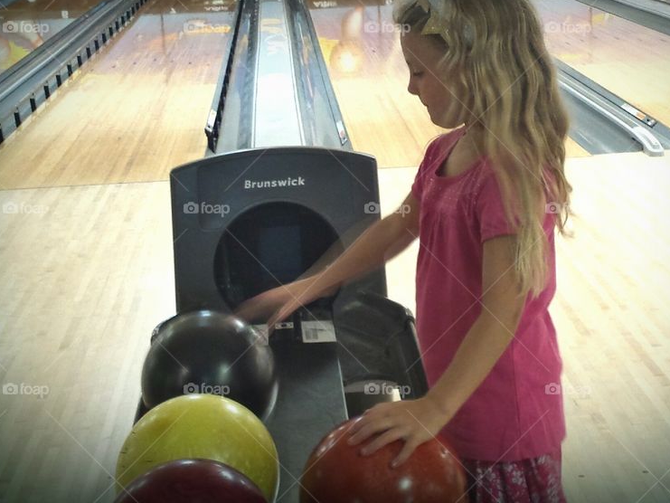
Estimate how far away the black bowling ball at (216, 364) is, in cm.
156.4
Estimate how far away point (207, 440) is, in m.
1.306
